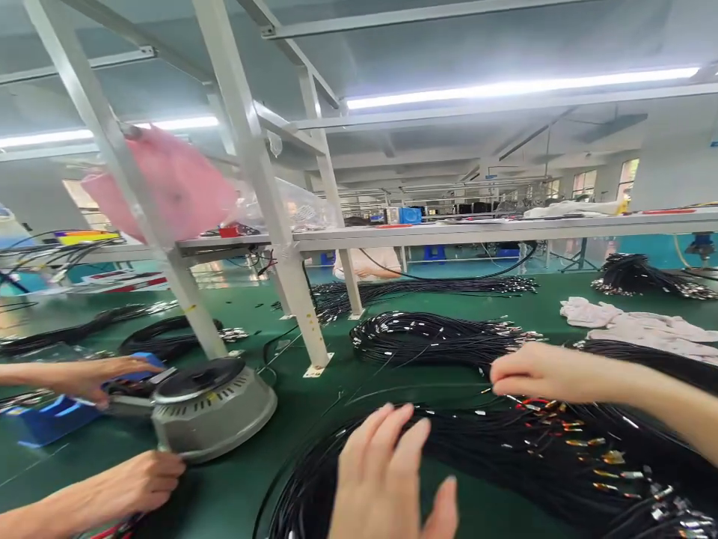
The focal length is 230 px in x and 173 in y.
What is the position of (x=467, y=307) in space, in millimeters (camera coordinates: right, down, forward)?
(392, 186, 791)

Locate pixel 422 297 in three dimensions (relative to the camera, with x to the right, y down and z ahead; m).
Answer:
(0.264, 0.159, 0.951)

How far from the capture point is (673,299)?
1.998 feet

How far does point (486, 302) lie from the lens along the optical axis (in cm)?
82.2

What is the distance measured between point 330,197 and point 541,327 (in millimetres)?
813

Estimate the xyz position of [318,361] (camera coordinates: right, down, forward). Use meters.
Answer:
(-0.094, 0.303, 0.631)

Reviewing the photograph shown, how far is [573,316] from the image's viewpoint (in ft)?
1.951

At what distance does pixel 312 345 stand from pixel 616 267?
50.06 inches

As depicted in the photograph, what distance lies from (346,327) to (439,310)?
0.325 meters

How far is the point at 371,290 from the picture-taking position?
109.8 cm

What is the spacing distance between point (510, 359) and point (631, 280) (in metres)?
1.070

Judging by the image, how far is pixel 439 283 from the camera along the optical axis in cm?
104.1

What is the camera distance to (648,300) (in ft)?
2.066

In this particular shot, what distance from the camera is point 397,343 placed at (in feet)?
1.899

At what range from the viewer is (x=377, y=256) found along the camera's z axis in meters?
1.492

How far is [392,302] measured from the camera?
0.951 metres

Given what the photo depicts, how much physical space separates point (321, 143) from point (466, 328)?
2.728 feet
